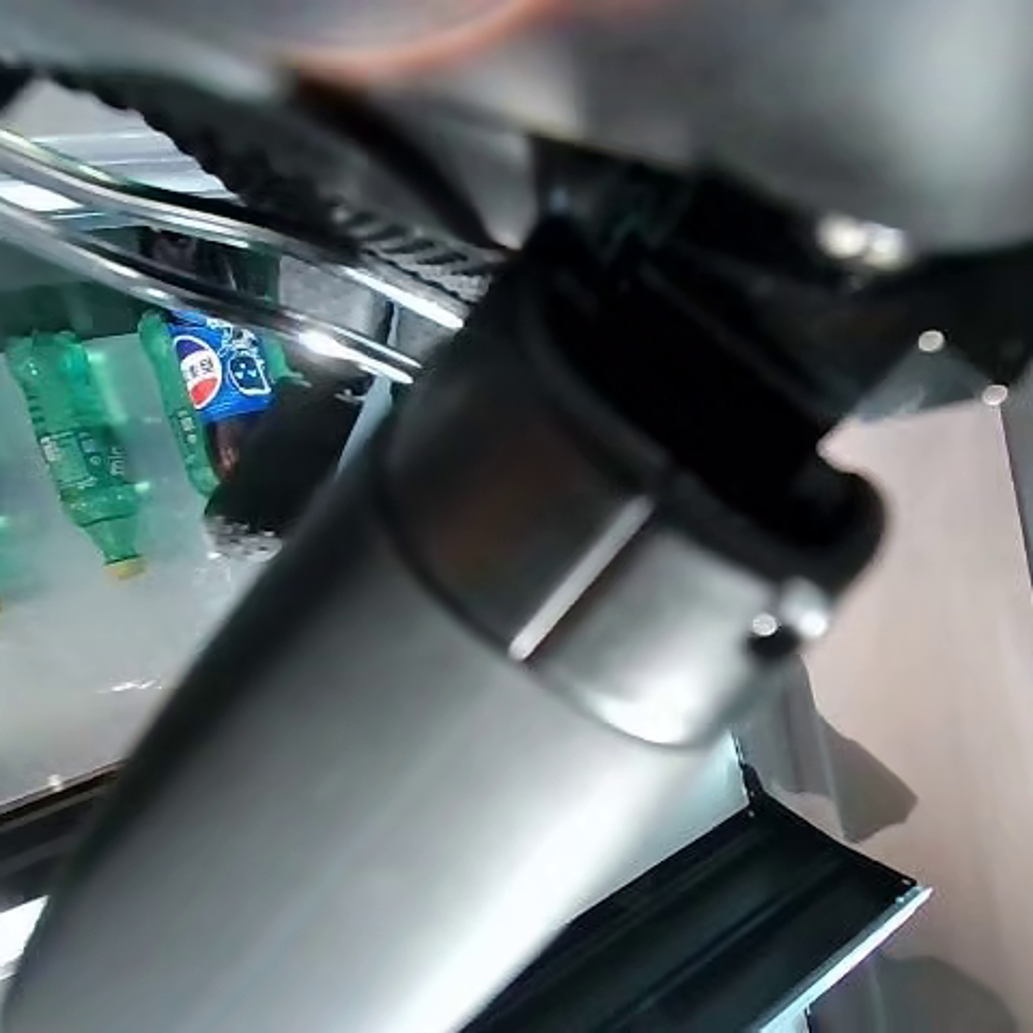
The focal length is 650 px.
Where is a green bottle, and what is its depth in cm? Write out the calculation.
Location: (50, 366)
Opposite edges: (38, 335), (130, 576)
Span in pixels = sqrt((130 - 38)^2 + (576 - 335)^2) = 258 px
Actual span ≈ 22.6 cm
Distance = focal length * actual span / span in pixels = 650 * 22.6 / 258 = 56.9 cm
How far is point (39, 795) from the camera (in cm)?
59.7
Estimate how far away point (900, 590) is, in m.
0.907
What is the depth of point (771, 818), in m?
0.887
